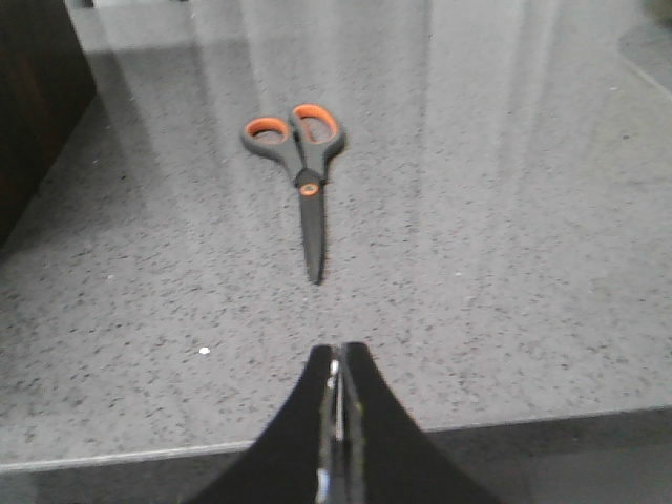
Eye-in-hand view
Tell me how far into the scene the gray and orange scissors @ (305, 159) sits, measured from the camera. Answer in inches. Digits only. 14.9
